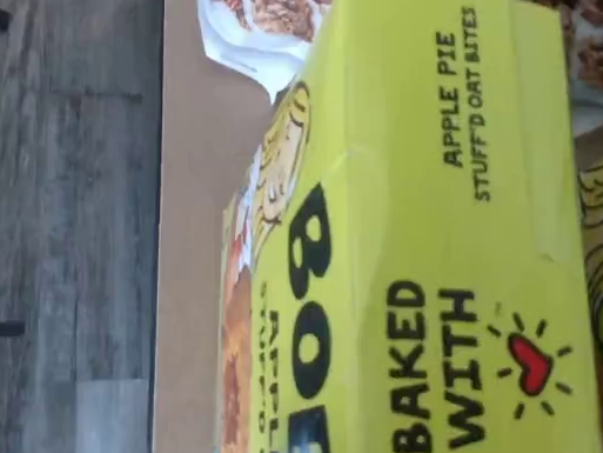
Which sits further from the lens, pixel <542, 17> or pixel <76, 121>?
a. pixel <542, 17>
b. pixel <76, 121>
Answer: b
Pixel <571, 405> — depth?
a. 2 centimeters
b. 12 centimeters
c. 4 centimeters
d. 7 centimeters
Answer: b
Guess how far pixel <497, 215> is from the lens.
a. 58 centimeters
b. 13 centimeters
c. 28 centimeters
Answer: b
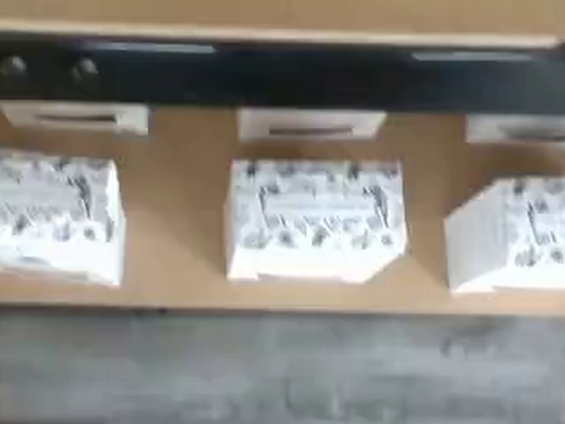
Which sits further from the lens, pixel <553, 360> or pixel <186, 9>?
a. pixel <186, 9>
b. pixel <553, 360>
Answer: b
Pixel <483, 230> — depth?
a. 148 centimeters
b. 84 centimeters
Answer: b
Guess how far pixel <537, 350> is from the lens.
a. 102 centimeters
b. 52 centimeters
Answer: a
